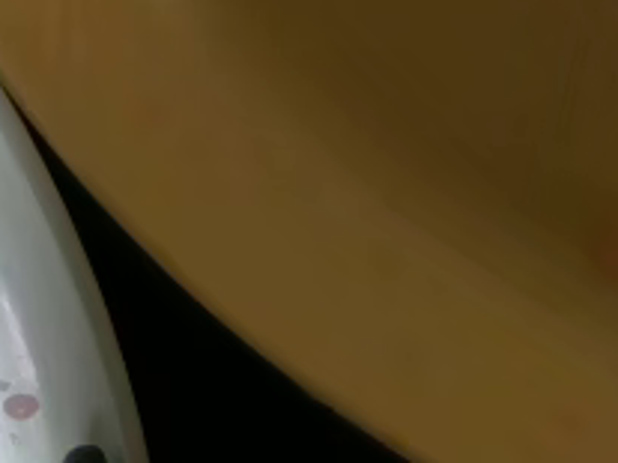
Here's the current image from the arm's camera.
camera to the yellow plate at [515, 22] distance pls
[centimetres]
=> approximately 7.7 cm
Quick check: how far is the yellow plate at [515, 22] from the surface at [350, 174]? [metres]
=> approximately 0.017 m
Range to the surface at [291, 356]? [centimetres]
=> approximately 7.6 cm
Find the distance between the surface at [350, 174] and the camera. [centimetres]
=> approximately 7.9 cm
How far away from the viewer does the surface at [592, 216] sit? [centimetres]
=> approximately 8.2 cm
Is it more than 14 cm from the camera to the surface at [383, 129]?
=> no
